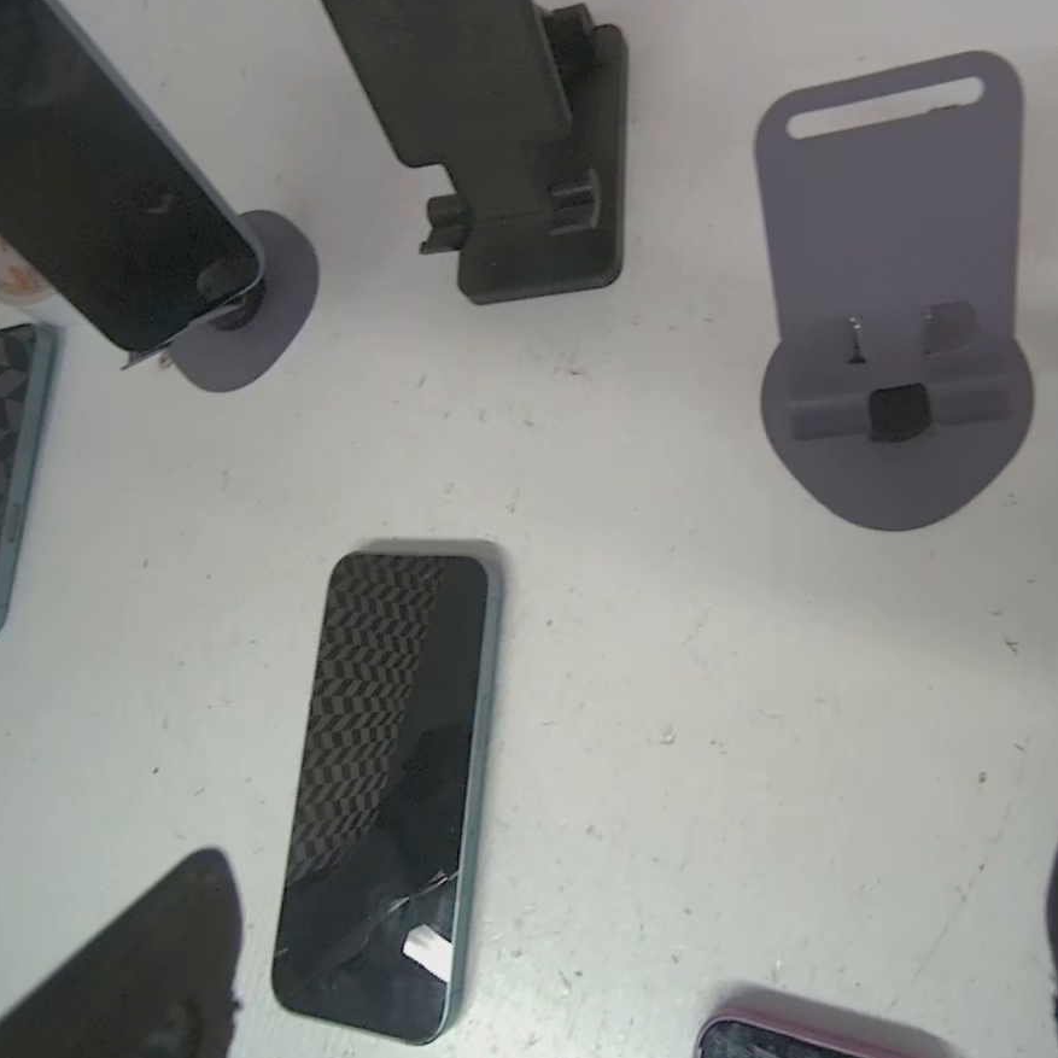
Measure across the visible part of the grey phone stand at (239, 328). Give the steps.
Actual span ≈ 8.3 cm
Edge pixels: (204, 390), (299, 227)
Apparent span = √((299 − 204)² + (390 − 227)²) = 189 px
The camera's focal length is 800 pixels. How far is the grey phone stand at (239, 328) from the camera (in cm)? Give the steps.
Depth = focal length × actual span ÷ apparent span = 800 × 8.3 ÷ 189 = 35.1 cm
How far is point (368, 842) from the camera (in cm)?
27.6
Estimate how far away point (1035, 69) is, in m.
0.288
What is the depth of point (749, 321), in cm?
29.4
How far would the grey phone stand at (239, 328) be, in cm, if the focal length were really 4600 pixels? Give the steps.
Depth = focal length × actual span ÷ apparent span = 4600 × 8.3 ÷ 189 = 202.0 cm
